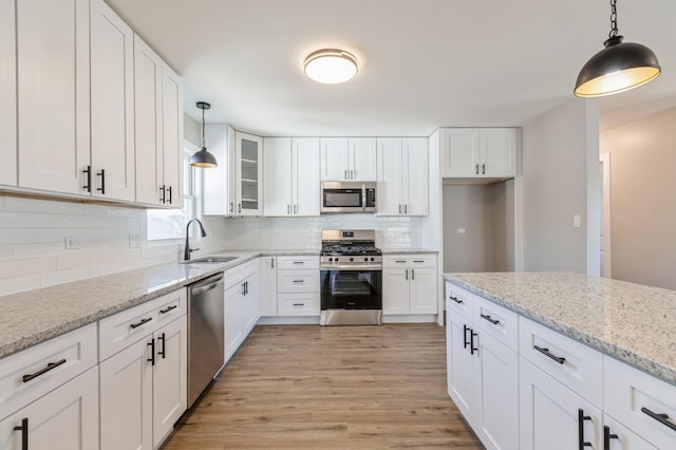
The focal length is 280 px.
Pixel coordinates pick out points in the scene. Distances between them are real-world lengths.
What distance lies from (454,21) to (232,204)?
2813 mm

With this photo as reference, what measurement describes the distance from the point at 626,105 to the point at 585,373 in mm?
3469

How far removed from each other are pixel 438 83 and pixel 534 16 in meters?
0.83

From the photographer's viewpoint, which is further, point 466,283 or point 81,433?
point 466,283

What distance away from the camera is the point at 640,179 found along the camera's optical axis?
3.34 meters

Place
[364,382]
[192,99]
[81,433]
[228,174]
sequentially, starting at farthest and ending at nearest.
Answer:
[228,174] > [192,99] > [364,382] > [81,433]

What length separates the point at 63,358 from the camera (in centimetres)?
97

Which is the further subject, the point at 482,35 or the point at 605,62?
the point at 482,35

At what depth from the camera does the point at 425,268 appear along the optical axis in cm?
358

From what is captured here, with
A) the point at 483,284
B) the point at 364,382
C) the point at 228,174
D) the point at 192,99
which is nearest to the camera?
the point at 483,284

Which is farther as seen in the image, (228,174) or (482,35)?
(228,174)

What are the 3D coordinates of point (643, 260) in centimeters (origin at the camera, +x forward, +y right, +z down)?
(329, 355, 41)

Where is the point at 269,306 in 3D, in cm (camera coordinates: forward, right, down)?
(356, -86, 103)

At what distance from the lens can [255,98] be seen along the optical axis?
268 centimetres

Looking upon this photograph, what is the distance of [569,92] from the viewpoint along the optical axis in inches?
101

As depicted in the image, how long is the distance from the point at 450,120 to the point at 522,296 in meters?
2.56

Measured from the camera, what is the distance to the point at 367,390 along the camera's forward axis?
7.08ft

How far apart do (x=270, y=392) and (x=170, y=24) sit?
2.55m

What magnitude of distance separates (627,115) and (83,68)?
4911 mm

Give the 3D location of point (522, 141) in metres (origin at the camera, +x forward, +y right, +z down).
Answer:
(3.49, 2.27, -1.03)

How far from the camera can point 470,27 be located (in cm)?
173

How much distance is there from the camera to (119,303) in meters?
1.22

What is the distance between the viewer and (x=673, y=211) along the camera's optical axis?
302 cm
